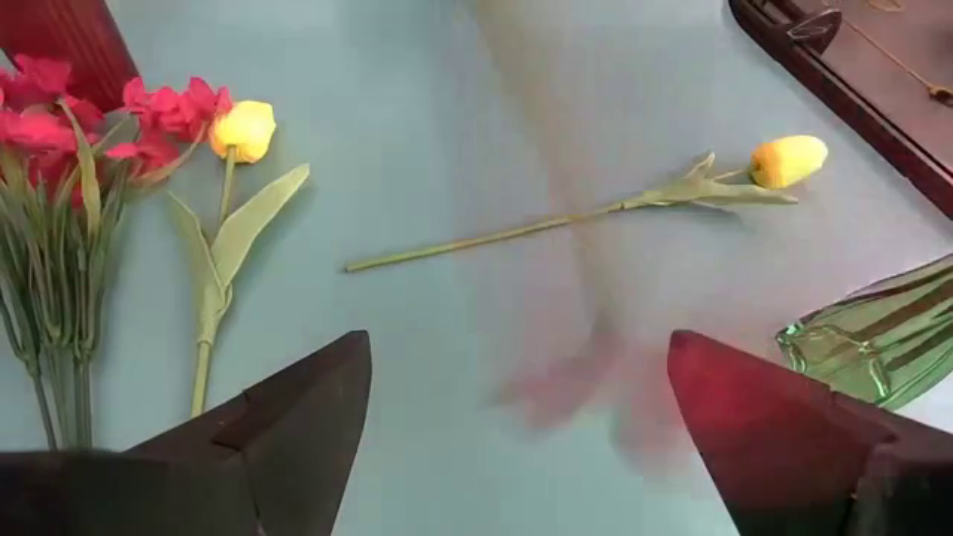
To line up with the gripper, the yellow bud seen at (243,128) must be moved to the right in this image.
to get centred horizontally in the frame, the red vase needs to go right.
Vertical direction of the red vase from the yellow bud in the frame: up
